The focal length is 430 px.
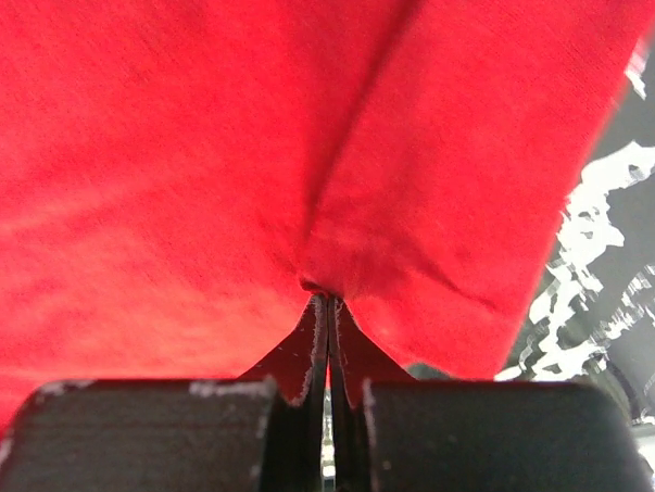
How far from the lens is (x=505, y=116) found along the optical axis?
12.3cm

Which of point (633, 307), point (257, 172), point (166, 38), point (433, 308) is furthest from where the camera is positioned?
point (633, 307)

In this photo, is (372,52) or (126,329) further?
(126,329)

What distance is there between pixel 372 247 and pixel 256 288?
4.5 cm

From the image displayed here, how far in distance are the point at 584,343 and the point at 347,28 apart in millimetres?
186

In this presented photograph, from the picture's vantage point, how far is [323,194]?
13.6 cm

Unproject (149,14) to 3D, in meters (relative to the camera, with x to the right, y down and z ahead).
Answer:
(-0.043, -0.055, 0.102)

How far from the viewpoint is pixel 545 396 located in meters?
0.03

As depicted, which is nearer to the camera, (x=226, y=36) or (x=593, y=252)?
(x=226, y=36)

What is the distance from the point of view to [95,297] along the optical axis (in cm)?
15.3

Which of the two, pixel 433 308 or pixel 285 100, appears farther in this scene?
pixel 433 308

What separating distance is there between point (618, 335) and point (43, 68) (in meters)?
0.25

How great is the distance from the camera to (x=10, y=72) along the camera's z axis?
0.11m

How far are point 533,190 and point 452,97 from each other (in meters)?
0.04

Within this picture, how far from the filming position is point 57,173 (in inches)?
4.84

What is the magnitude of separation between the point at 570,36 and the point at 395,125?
5.0cm

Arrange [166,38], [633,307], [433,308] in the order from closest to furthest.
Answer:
[166,38]
[433,308]
[633,307]

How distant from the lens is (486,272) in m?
0.15

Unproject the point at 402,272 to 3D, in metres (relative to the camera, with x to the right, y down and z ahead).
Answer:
(0.027, 0.009, 0.153)

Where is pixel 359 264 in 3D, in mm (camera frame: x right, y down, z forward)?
(11, 7, 150)

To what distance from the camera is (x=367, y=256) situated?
148mm

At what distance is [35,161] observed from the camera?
12.0 cm
